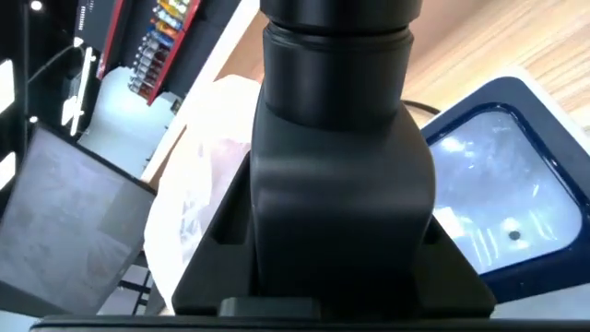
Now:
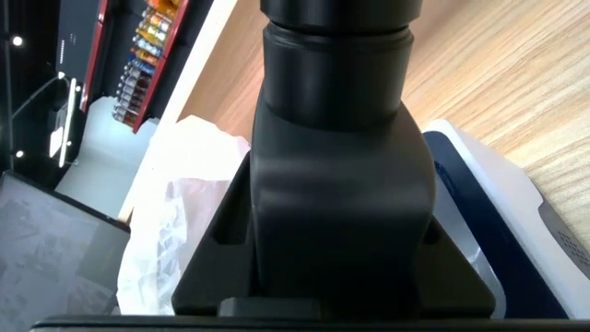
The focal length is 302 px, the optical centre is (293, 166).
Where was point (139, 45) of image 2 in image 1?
[159, 16]
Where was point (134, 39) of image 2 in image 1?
[154, 9]
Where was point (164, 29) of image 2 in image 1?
[185, 2]
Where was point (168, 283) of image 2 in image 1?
[190, 241]
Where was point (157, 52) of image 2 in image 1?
[176, 24]
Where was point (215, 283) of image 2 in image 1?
on the gripper
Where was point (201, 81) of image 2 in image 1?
[241, 42]
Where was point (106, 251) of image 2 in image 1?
[128, 209]
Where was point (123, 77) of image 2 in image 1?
[140, 48]
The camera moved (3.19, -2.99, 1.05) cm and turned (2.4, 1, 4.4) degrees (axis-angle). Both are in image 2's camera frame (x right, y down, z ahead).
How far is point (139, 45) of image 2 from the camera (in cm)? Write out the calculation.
In image 1: (159, 16)
Lens distortion: small
With the camera's turn undone = (159, 16) rotated by (-2.4, -1, -4.4) degrees = (145, 41)
Disparity in x = 145 − 139 = 6 px, too small to triangulate
Estimated depth ≈ 183.4 cm
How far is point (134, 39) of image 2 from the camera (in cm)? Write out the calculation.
In image 1: (154, 9)
Lens distortion: small
With the camera's turn undone = (154, 9) rotated by (-2.4, -1, -4.4) degrees = (139, 35)
Disparity in x = 139 − 134 = 5 px, too small to triangulate
Estimated depth ≈ 183.7 cm
